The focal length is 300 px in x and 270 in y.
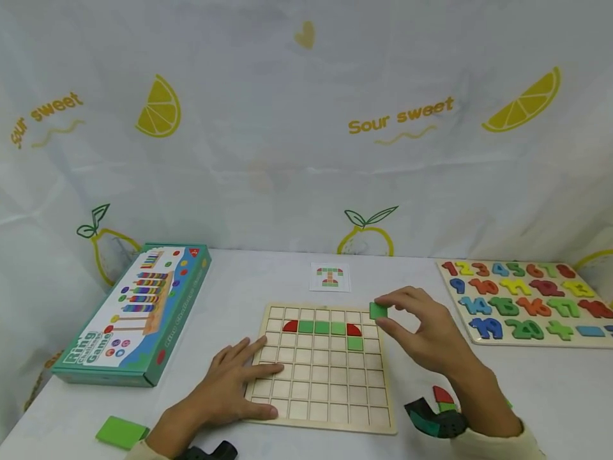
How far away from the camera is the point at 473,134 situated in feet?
1.725

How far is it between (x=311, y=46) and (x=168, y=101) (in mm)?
239

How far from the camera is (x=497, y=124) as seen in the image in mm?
524

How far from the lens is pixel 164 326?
502mm

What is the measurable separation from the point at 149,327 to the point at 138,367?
7.1 centimetres

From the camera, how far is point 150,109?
1.606ft

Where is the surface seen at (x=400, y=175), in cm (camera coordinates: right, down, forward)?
(17.9, -11.4, 56.9)

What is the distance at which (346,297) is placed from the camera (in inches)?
23.92

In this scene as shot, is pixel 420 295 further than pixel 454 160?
No

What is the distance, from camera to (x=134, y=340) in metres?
0.480

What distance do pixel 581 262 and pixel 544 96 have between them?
434 millimetres

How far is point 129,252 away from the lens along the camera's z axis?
0.711 m

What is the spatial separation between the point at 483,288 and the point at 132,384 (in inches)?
26.00

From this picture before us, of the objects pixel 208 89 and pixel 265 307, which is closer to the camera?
pixel 208 89

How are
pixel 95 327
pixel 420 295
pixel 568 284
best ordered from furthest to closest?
pixel 568 284
pixel 95 327
pixel 420 295

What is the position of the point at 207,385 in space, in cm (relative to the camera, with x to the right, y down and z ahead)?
(-14.1, 24.6, 42.3)

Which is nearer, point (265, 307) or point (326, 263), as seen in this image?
point (265, 307)

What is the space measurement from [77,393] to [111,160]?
1.411 ft

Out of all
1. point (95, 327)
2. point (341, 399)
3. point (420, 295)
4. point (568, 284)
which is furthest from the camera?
point (568, 284)

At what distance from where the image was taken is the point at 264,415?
0.423 meters

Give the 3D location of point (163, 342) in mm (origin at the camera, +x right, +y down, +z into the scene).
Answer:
(-235, 205, 487)

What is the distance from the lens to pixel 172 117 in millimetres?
492

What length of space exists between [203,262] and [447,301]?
515 millimetres
